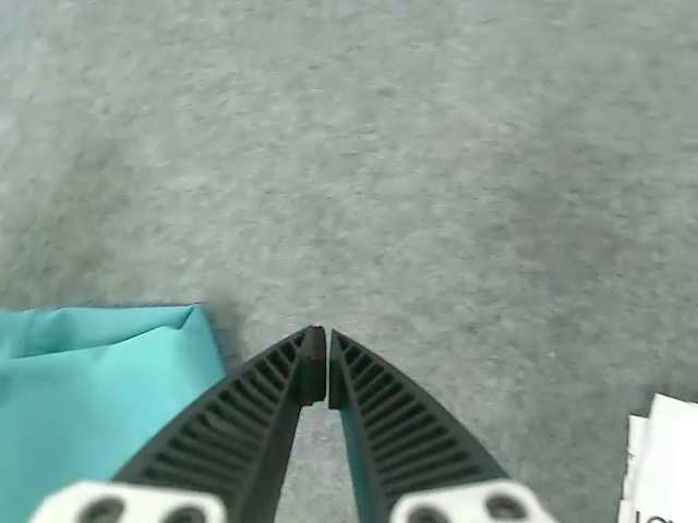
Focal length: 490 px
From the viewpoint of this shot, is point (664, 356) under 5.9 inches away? no
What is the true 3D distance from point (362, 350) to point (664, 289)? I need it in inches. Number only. 10.6
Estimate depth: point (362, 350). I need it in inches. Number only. 4.8
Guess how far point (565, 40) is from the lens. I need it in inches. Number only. 13.5
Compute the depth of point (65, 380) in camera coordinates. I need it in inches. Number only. 12.7
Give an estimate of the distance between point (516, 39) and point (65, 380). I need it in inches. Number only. 15.0
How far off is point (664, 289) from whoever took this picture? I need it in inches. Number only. 12.1
